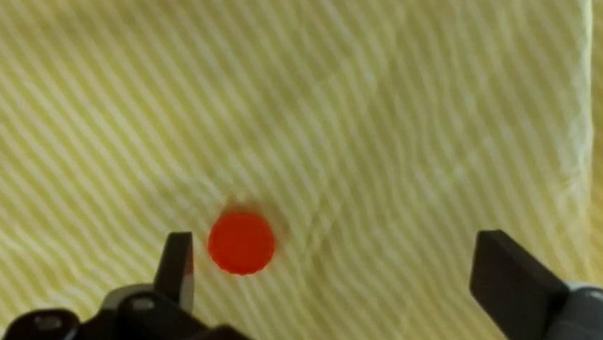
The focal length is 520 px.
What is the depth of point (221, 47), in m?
0.23
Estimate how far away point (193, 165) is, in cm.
24.3
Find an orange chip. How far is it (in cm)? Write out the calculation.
Position in the image: (241, 243)
Opposite edges: (217, 217), (266, 266)
Apparent size = √((266 - 217)² + (266 - 217)²) = 69 px
Actual size ≈ 3.4 cm
Distance from the camera = focal length · actual size / apparent size = 520 · 3.4 / 69 = 25.6 cm
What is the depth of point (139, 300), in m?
0.12
